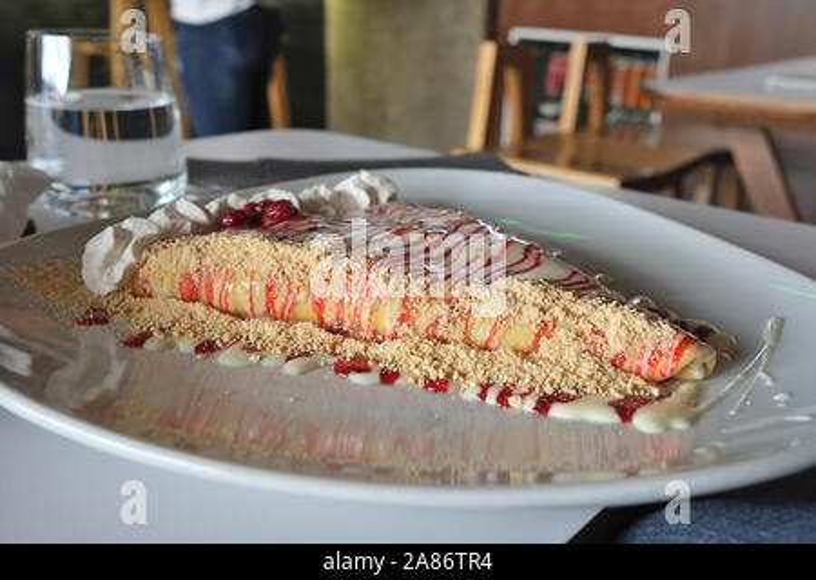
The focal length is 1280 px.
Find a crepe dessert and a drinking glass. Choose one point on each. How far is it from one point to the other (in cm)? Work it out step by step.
Crepe dessert: pixel (392, 298), depth ≈ 46.6 cm
Drinking glass: pixel (102, 122), depth ≈ 58.0 cm
Offset in the image plane ≈ 15.5 cm
Depth offset = 58.0 - 46.6 = 11.4 cm
Distance = √(offset in the image plane² + depth offset²) = √(15.5² + 11.4²) = 19.2 cm
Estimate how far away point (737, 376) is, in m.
0.431
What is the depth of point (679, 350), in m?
0.431
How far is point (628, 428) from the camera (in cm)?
40.5
